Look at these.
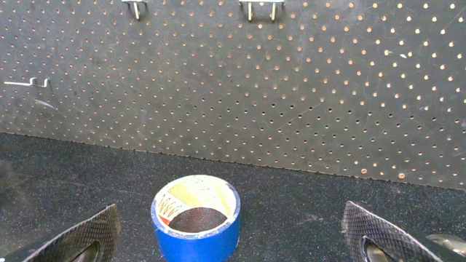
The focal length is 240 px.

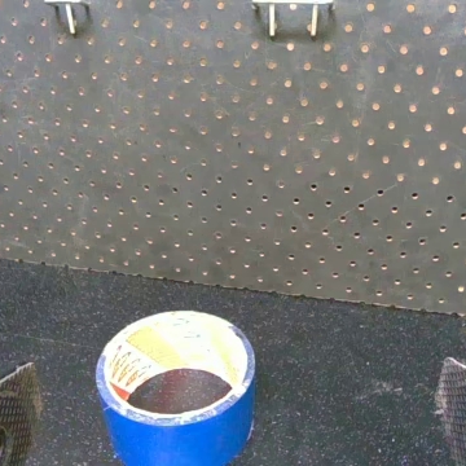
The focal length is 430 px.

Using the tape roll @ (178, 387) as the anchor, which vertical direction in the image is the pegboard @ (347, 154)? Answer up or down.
Up.

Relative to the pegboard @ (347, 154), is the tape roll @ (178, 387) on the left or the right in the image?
Left.

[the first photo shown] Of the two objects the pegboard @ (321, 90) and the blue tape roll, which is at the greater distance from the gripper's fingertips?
The pegboard.

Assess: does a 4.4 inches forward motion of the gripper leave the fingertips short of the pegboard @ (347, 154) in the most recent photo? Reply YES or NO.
YES.

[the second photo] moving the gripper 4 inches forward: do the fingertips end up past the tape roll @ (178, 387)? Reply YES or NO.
NO.

